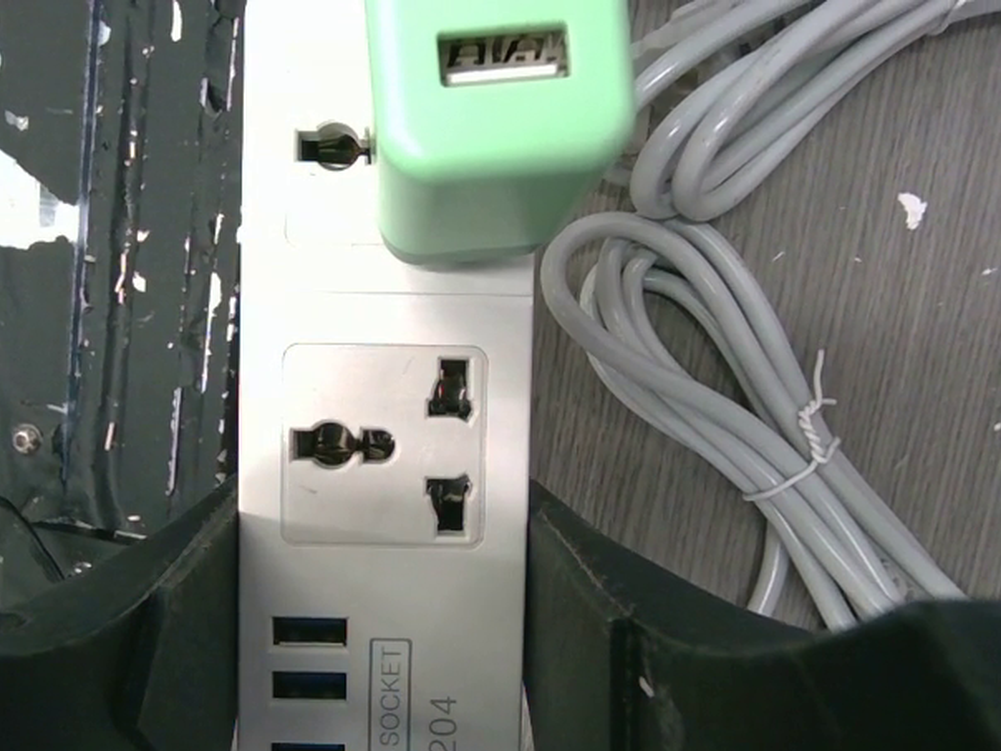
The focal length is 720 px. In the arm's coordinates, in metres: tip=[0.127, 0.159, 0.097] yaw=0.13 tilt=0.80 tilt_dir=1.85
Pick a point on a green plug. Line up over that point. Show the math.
Green plug: at (499, 73)
Going straight down, the gripper lands at: (381, 493)
Gap right in the image ≈ 0.025 m
Gap up in the image ≈ 0.057 m
Image right, in the arm's axes = (cos(yaw), sin(yaw)) = (cos(0.13), sin(0.13)) = (0.992, 0.130)
Image up, in the arm's axes = (-sin(yaw), cos(yaw)) = (-0.130, 0.992)
Move = gap right * image right + gap up * image up = 0.025 * (0.992, 0.130) + 0.057 * (-0.130, 0.992) = (0.017, 0.060) m
Target = tip + move = (0.127, 0.159) + (0.017, 0.060) = (0.144, 0.219) m
Length of the move = sqrt(0.017^2 + 0.060^2) = 0.062 m
Lined up already (within 0.02 m)? 0.062 >= 0.02, so no
